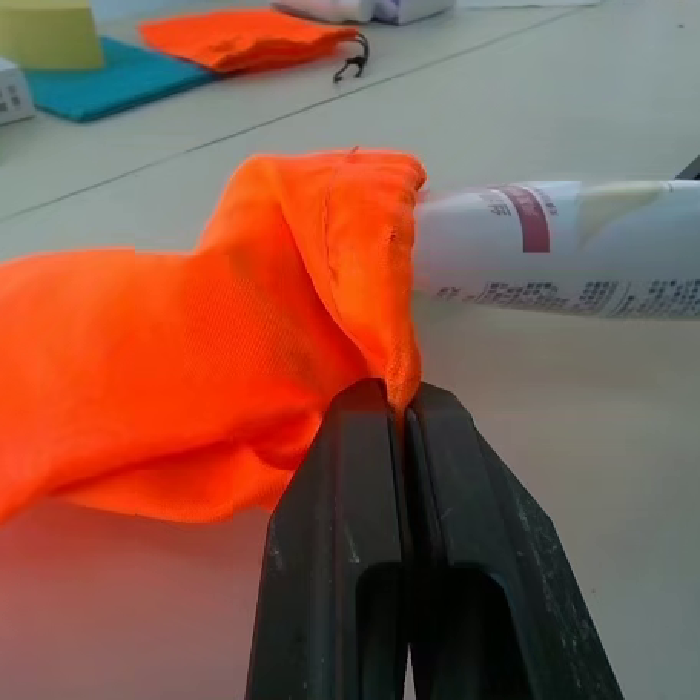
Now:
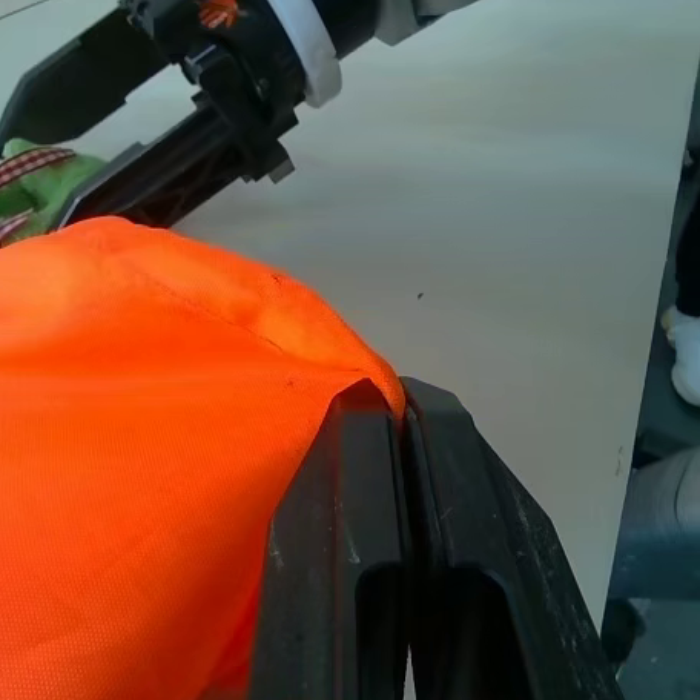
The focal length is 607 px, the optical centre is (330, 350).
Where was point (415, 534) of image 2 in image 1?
on the gripper
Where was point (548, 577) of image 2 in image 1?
on the gripper
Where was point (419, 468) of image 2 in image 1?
on the gripper
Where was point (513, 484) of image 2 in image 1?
on the gripper
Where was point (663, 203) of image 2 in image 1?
out of view
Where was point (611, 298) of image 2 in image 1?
out of view
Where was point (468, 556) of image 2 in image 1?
on the gripper
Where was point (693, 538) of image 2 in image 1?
out of view
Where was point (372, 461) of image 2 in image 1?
on the gripper
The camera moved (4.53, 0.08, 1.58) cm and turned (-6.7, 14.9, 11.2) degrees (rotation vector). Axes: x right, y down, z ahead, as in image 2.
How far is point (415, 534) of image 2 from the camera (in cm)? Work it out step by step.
Match in image 1: it moves with the camera, so can't triangulate
Depth by eye ≈ 6.7 cm
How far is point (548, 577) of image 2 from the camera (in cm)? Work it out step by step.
Match in image 1: it moves with the camera, so can't triangulate
Depth by eye ≈ 6.2 cm
